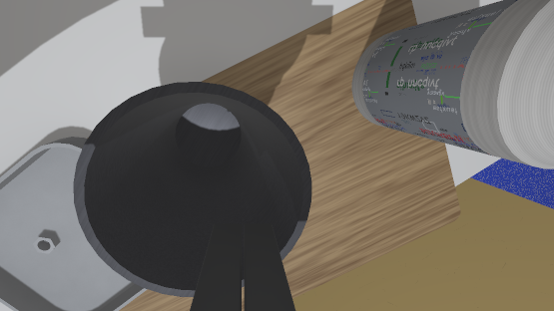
How far must the end effector move forward until its tips are level with the tray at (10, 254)? Reply in plain English. -> In the gripper's forward direction, the gap from the tips to the tray measures 9.0cm.
from the fingertips, is the cup under 20cm away -> yes
Sideways move to line up with the nut, please. Reply in plain English. -> Measured left/right from the fingertips, the nut sits 14.7cm to the left.
where's the bottle from the tool tip, lateral vertical and depth
Reply in plain English. -> The TCP reaches the bottle after a tool-frame translation of 9.1cm to the right, 5.3cm up and 2.2cm forward.
What would it take, sideways and vertically, for the arm to point at the tray? Reply in plain English. -> For a straight-on approach to the tray, shift the end effector 17.3cm to the left and 7.5cm down.
Do I correct left or right to get aligned with the spot at (194, 227)? Reply in plain English. -> Relative to my fingers, the spot at (194, 227) is on my left.
The nut — how far ahead of the fingertips along the approach axis? Reply in plain English. -> Along the gripper's pointing direction, the nut lies ahead of the fingertips by 9.0cm.
Determine the axial distance between the fingertips and the spot at (194, 227). Reply in plain English. -> To be level with the spot at (194, 227), the gripper must still advance 3.6cm.
